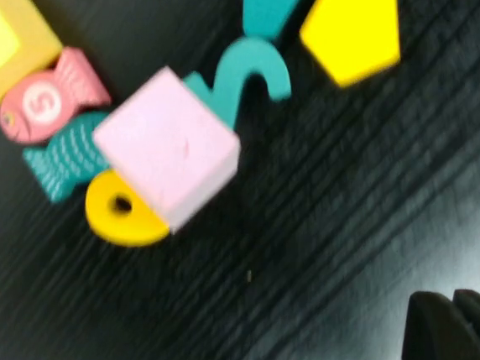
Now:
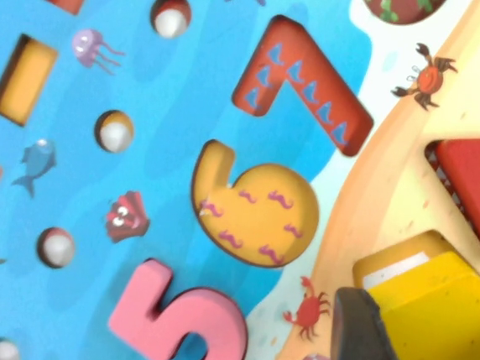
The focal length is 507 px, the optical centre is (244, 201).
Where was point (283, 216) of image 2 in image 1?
out of view
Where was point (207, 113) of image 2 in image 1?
out of view
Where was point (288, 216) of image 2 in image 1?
out of view
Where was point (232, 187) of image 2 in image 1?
out of view
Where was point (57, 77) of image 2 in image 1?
out of view
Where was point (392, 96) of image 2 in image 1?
out of view
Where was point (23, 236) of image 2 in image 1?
out of view
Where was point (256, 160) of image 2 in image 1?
out of view
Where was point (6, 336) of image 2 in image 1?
out of view
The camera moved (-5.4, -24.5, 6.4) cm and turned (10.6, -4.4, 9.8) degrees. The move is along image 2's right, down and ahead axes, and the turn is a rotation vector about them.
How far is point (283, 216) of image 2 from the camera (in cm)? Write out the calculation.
Same point in image 1: out of view, so can't triangulate
Depth ≈ 12.8 cm
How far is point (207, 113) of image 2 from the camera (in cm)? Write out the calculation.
Same point in image 1: out of view, so can't triangulate
Depth ≈ 13.0 cm
